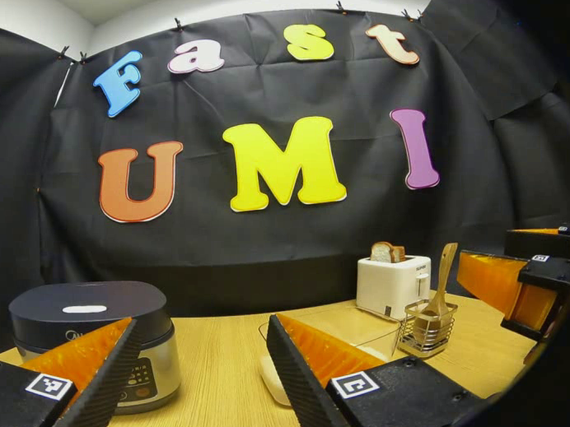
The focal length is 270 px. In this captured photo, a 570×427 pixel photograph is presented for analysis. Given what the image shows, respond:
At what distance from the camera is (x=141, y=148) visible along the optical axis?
2.440 ft

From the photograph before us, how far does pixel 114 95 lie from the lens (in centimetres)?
76.0

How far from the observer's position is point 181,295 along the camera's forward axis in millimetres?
689

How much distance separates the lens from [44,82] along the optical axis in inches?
24.07

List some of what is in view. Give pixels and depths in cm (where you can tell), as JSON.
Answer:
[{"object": "rice cooker", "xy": [88, 297], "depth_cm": 22.9}, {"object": "table", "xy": [219, 414]}, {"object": "wooden spoon", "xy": [441, 278]}]

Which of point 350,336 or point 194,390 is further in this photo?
point 350,336

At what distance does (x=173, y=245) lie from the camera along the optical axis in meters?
0.697

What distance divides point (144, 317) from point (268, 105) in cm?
72.6

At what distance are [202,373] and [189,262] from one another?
15.92 inches

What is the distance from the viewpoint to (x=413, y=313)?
0.369 meters

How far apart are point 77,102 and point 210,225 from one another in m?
0.856

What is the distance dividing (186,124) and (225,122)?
0.135m

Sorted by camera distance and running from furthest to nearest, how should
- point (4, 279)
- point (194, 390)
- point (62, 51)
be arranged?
point (62, 51) → point (4, 279) → point (194, 390)

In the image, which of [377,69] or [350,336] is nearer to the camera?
[350,336]

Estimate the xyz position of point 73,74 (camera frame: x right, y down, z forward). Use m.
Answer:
(-0.905, -0.761, 0.741)

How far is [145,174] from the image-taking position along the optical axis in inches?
28.81

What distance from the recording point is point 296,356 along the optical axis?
0.335ft

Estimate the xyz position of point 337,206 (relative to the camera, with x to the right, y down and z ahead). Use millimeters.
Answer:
(146, -20, 715)
